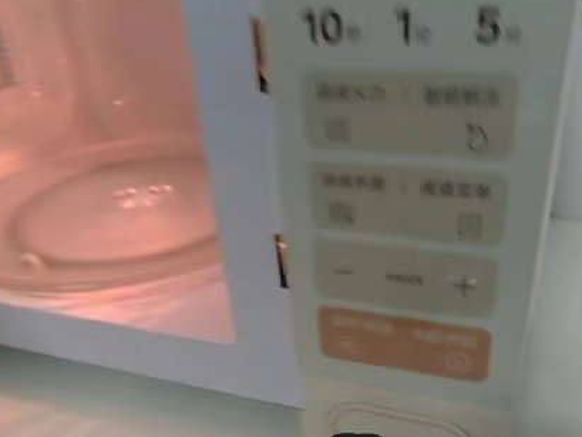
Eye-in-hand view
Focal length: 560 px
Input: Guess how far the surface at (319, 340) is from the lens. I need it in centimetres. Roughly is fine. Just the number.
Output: 20
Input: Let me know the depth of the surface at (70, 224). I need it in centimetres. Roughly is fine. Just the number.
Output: 38
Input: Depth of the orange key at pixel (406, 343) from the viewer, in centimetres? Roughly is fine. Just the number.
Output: 19
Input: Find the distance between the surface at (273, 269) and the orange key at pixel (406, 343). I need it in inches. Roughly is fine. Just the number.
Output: 2
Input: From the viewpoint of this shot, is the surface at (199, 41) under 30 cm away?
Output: Yes.
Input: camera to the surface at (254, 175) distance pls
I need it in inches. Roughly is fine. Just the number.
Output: 7
